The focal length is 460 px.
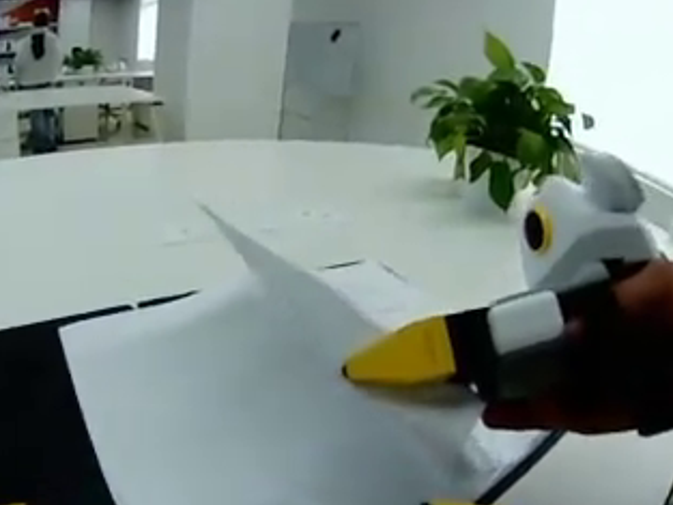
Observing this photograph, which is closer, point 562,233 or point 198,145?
point 562,233

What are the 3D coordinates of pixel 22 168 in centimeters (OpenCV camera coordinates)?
(-63.2, -19.5, 76.3)

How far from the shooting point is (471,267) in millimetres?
641

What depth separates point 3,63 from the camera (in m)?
3.484

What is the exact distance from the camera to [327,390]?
326 mm

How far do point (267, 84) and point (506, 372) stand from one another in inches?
124.08

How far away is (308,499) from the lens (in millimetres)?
234

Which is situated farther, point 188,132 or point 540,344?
point 188,132

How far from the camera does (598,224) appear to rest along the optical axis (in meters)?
0.200

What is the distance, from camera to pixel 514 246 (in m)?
0.786

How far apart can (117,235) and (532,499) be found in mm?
534

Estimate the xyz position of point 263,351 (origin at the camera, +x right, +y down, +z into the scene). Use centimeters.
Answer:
(-5.8, 8.0, 35.7)

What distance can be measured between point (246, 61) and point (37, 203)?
2.555m

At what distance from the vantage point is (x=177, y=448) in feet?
0.820

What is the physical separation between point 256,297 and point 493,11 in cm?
274.7

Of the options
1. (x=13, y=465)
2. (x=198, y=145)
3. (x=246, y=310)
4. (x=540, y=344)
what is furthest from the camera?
(x=198, y=145)

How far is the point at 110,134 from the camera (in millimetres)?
4524
